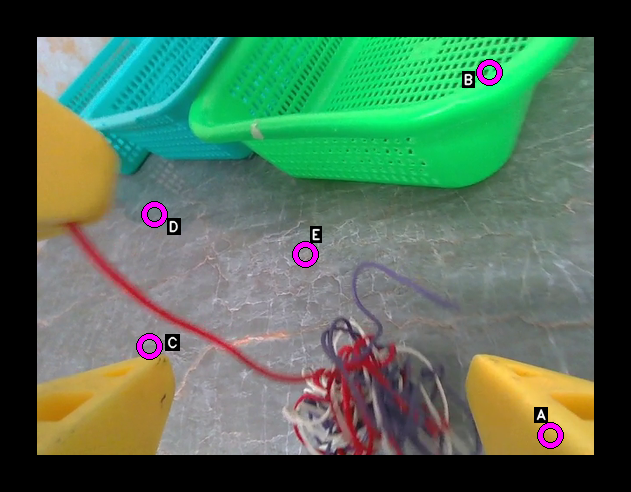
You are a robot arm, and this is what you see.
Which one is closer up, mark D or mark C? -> mark C
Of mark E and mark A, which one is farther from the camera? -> mark E
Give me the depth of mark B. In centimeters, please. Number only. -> 25.9
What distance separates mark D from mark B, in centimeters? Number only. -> 39.1
